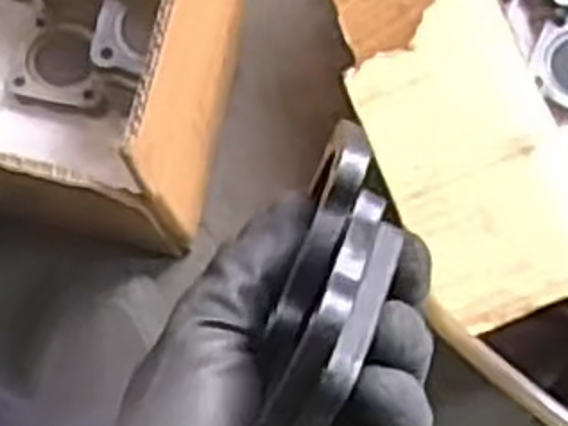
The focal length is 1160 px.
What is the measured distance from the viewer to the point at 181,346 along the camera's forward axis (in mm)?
358

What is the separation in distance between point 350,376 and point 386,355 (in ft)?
0.081

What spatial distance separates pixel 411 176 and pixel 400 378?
314 millimetres

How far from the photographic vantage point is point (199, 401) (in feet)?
1.152

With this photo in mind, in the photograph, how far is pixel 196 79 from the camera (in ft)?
2.330

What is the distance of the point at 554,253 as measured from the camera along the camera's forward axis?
0.637 m

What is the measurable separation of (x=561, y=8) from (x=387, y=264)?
1.663 feet

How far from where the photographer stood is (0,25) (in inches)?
32.40

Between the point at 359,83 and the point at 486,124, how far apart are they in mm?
77

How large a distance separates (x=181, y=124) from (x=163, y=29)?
5.08 inches

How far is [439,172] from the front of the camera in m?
0.645

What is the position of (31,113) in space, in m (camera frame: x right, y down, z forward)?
(-0.172, -0.068, 0.821)

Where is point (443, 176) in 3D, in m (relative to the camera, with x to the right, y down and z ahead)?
(0.089, -0.021, 0.645)

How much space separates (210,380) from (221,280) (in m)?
0.034

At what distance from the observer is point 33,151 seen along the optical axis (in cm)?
82.5

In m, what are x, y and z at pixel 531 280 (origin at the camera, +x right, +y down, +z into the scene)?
(0.137, 0.037, 0.632)

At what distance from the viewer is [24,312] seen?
2.832 feet

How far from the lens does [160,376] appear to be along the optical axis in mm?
353
